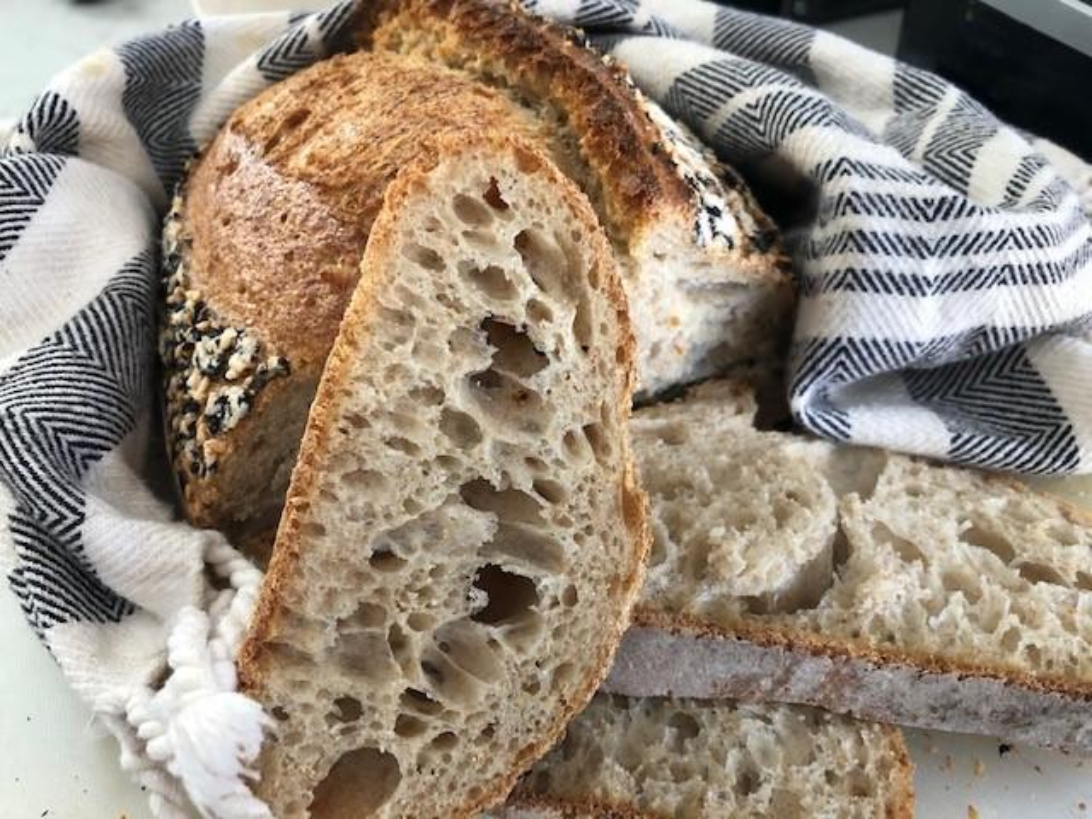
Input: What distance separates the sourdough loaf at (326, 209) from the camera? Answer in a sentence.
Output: From where the picture was taken, the sourdough loaf at (326, 209) is about 57.1 cm away.
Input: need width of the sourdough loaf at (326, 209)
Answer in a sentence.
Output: The span of the sourdough loaf at (326, 209) from edge to edge is 18.0 cm.
